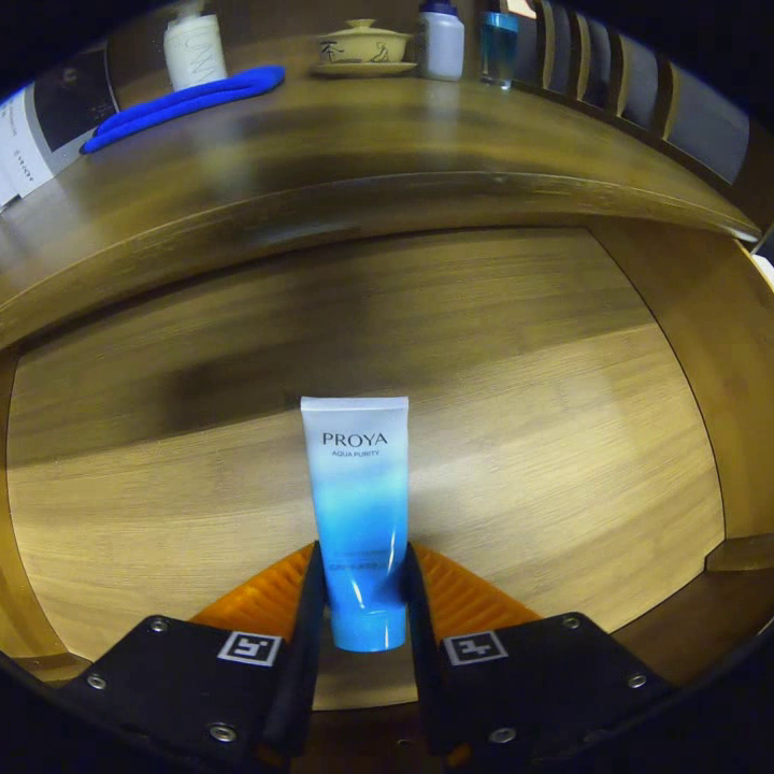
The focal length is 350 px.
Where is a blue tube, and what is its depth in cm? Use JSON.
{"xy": [375, 528], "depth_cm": 12.0}
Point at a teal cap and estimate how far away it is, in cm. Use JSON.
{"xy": [370, 630], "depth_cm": 11.3}
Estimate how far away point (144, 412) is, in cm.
17.4
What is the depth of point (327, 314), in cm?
20.0
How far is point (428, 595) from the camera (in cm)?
9.7
